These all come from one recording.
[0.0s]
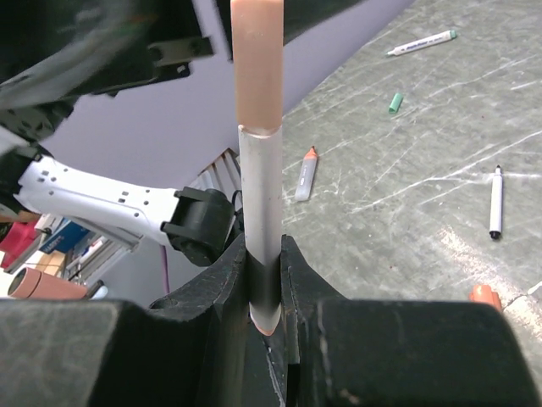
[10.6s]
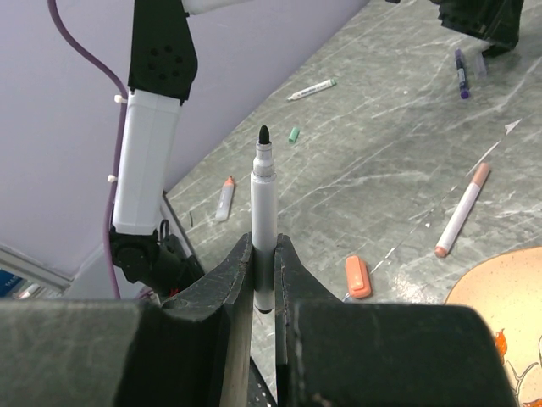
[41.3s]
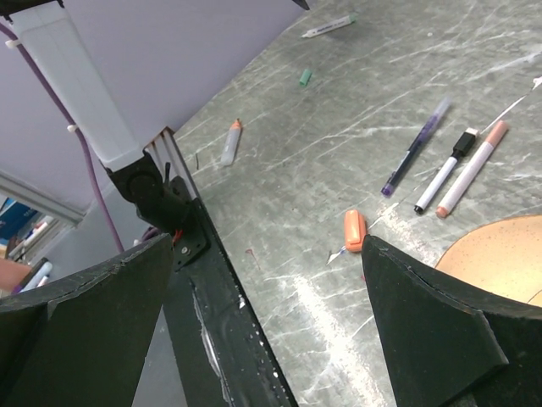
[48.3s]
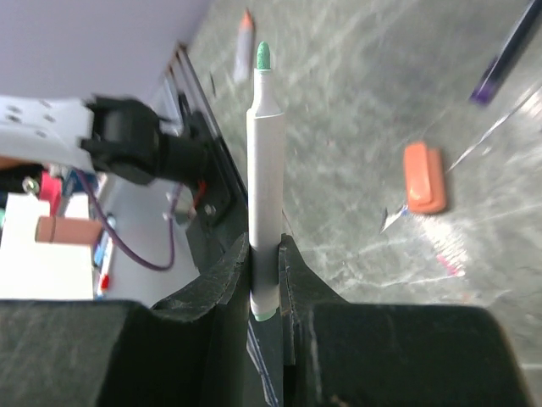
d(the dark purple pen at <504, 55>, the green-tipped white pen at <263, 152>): 0.180 meters
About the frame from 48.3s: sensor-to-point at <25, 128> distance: 0.322 meters
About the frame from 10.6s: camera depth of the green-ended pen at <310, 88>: 0.677 meters
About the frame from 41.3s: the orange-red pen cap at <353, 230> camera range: 0.368 meters
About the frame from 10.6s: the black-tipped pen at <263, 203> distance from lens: 0.114 meters
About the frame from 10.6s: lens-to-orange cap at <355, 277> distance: 0.368 meters
